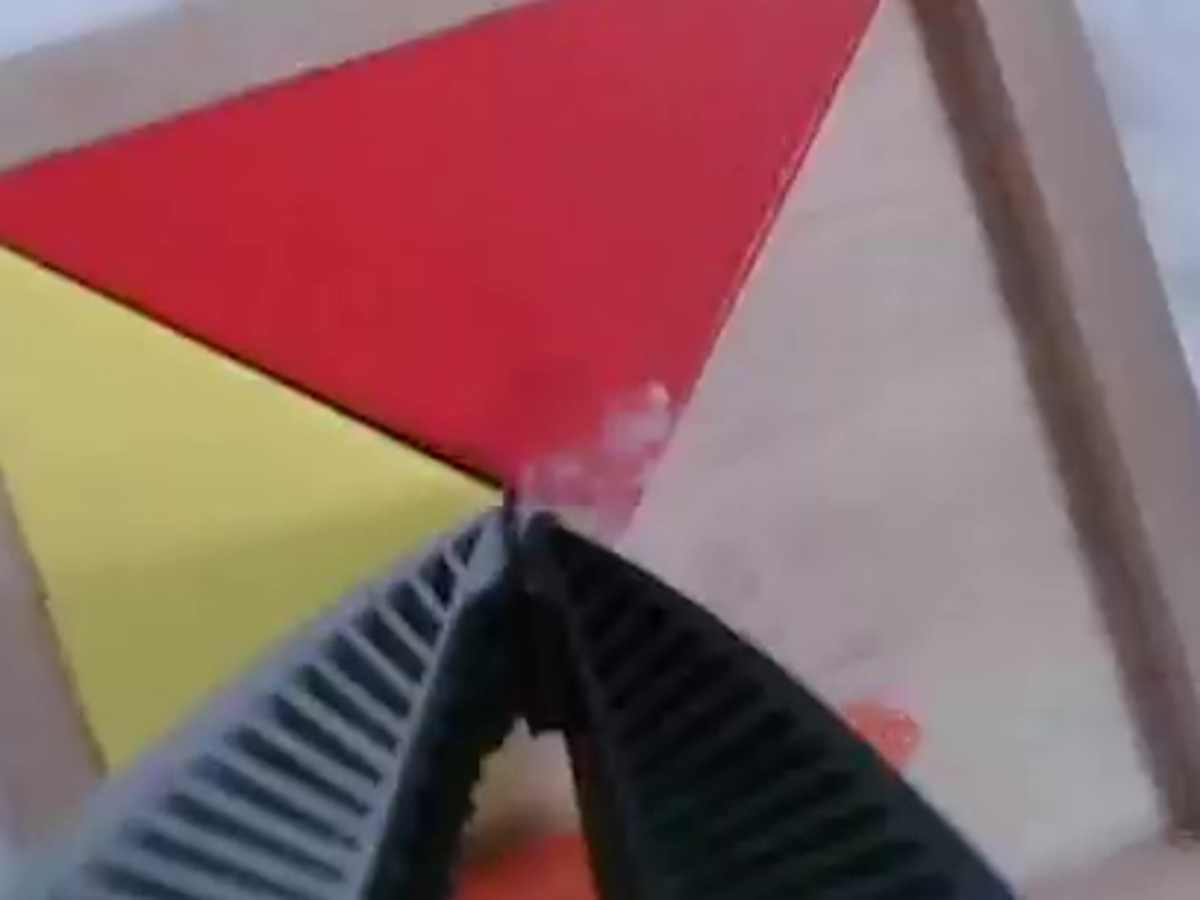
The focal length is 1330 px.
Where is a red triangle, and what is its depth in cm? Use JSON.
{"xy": [483, 230], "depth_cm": 11.5}
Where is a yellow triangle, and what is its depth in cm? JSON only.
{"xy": [201, 507], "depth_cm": 11.3}
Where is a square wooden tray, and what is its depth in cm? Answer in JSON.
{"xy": [933, 480], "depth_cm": 12.6}
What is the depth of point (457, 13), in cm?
11.4
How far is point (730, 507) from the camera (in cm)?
12.4
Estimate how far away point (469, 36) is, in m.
0.114
